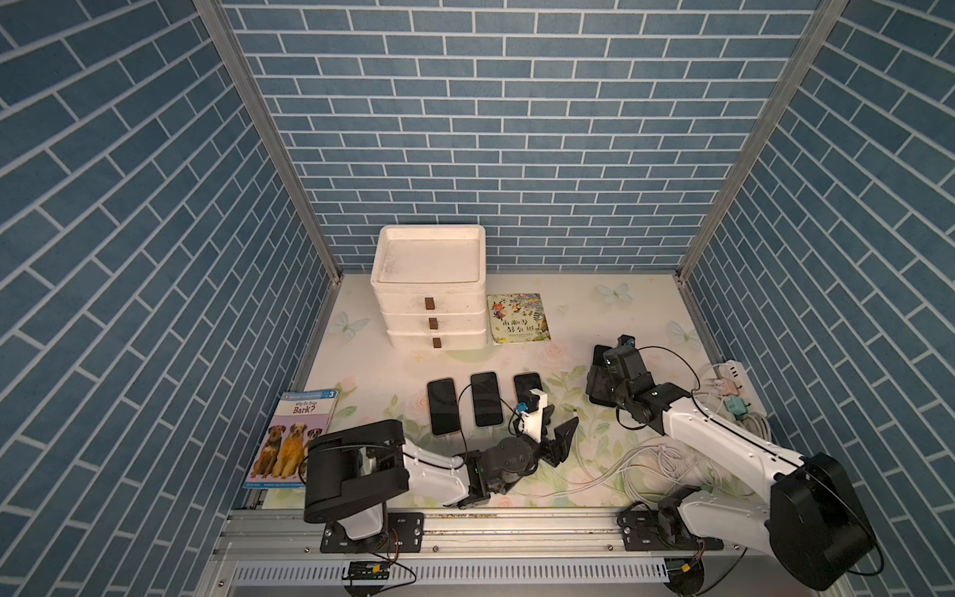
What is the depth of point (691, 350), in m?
1.05
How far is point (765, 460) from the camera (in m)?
0.47
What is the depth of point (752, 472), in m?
0.47
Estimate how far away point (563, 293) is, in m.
1.18
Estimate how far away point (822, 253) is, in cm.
75.5
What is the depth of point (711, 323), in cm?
114.1
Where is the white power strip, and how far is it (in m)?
(734, 371), 0.978 m
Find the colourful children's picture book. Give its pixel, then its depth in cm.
(517, 318), 110.7 cm
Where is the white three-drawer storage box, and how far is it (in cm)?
(429, 283), 86.4 cm
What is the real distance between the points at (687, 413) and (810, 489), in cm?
16.1
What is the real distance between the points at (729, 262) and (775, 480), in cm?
76.4
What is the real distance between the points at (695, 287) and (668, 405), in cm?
77.0
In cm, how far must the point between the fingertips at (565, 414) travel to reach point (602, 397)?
9.7
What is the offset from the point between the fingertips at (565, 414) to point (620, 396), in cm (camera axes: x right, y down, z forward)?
9.6, -5.1, -5.3
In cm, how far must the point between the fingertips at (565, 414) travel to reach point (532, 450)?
12.3
